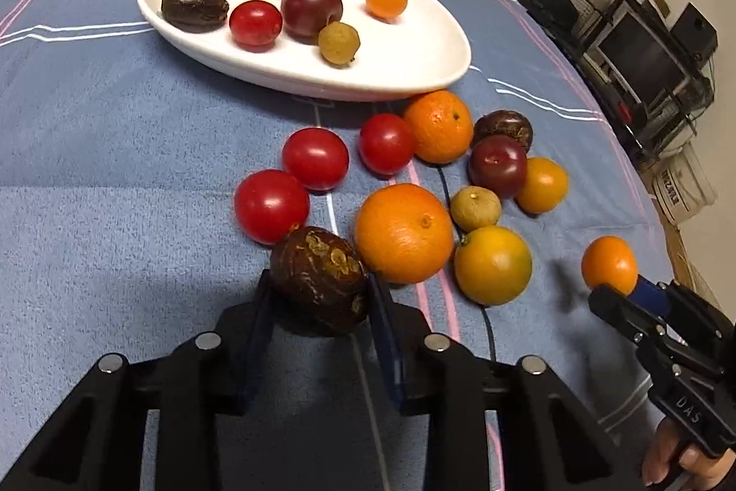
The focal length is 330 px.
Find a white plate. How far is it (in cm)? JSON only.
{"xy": [419, 52], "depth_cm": 23.7}
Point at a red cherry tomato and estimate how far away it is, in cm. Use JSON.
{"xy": [315, 155], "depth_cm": 14.1}
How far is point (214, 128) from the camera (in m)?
0.157
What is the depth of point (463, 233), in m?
0.166
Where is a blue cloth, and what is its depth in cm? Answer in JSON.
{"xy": [73, 160], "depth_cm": 12.7}
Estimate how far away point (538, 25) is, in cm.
43.0
